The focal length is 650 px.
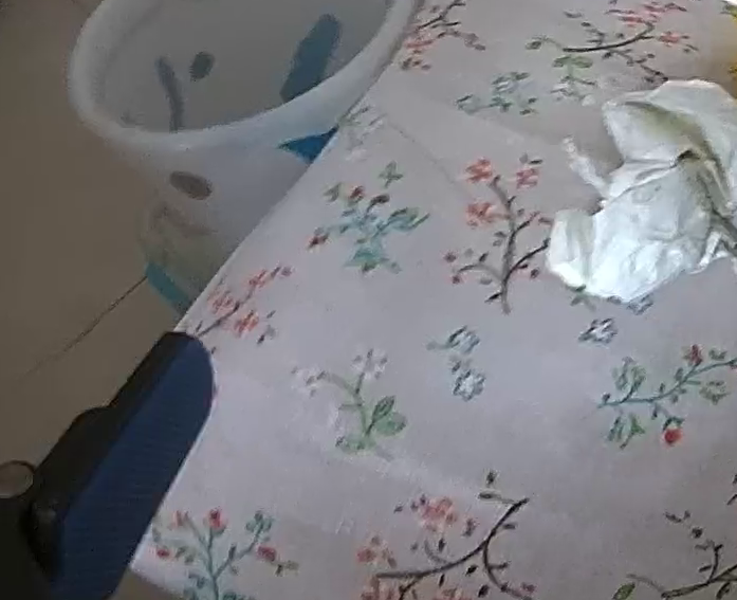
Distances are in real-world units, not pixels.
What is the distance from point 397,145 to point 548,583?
0.536 ft

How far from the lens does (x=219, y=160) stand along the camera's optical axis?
10.48 inches

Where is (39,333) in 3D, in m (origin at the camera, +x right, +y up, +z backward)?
(-0.326, -0.048, -0.589)

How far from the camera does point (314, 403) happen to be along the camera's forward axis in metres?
0.21

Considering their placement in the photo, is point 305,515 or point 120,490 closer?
point 120,490

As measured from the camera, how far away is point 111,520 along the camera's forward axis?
3.17 inches

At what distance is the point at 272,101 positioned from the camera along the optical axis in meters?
0.45

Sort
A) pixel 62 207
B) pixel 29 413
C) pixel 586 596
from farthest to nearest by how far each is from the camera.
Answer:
pixel 62 207
pixel 29 413
pixel 586 596

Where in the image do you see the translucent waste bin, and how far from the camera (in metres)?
[244, 66], 0.422 metres

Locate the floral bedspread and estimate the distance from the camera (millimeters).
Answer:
[509,478], 192 millimeters

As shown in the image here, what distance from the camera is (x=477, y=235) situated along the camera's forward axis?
8.88 inches

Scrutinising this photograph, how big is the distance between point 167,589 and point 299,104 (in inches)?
7.54

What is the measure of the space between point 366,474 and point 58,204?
0.58 meters

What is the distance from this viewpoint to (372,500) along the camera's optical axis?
194 millimetres

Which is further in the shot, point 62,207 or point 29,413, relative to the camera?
point 62,207

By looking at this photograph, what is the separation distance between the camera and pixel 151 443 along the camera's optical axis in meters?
0.09

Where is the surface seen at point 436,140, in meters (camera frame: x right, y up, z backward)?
(0.025, 0.061, -0.242)

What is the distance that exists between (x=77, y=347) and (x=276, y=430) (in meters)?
0.45

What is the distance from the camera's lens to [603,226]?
0.20 metres

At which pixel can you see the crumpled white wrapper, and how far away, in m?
(678, 193), 0.189 m
